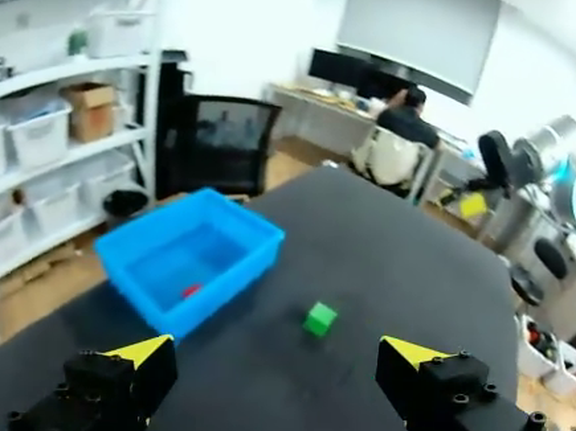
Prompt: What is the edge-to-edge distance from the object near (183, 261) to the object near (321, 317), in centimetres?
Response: 9.0

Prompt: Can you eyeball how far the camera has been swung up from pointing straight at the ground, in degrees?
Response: 58

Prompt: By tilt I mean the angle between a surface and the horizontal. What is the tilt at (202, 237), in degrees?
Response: 3

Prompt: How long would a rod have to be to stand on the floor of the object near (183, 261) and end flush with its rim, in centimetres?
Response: 6.8

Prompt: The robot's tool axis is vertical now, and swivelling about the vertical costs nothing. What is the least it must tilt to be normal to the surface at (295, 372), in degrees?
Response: 0

